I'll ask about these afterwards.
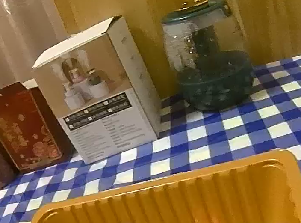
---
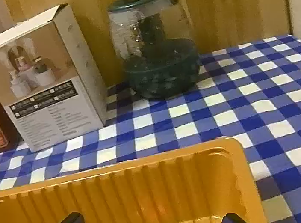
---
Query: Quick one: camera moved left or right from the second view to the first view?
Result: Left
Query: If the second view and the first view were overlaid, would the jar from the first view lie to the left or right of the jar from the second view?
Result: Right
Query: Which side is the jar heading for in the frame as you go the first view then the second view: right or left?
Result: Left
